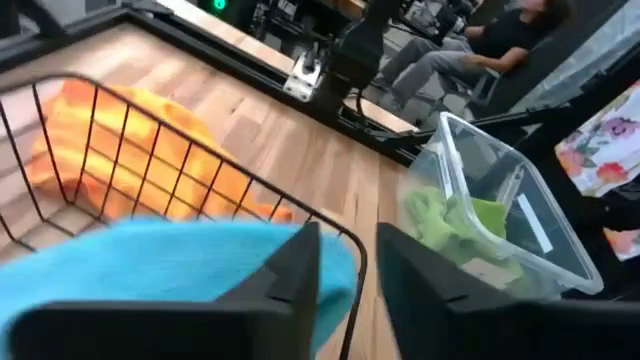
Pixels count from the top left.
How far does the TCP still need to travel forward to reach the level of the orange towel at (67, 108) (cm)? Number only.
26.6
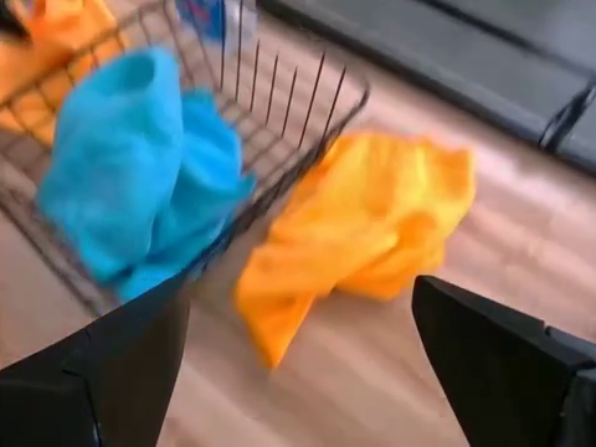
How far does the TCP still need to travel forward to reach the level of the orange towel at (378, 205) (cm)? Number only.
30.3
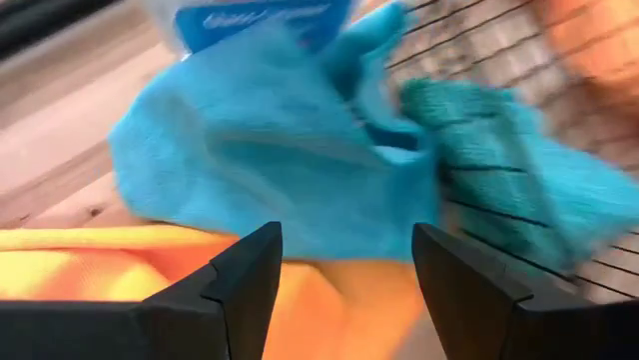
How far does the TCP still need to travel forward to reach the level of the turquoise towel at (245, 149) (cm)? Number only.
6.9
